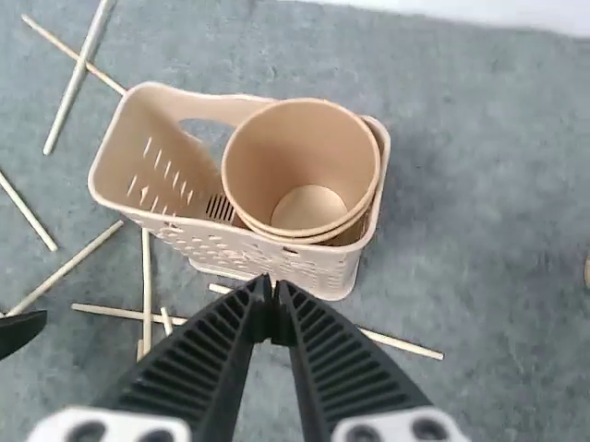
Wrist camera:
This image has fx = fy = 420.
Question: Compare the depth of the point at <136, 419> and the point at <463, 305>; which is closer to the camera?
Answer: point at <136, 419>

Question: Compare the depth of the point at <147, 335> and the point at <337, 64>; which is closer to the camera?
Answer: point at <147, 335>

Question: Compare the depth of the point at <558, 259> and the point at <231, 74>; which is closer to the camera?
Answer: point at <558, 259>

Question: Could you check if the point at <19, 61> is closer to the camera than 0.2 m?
Answer: no

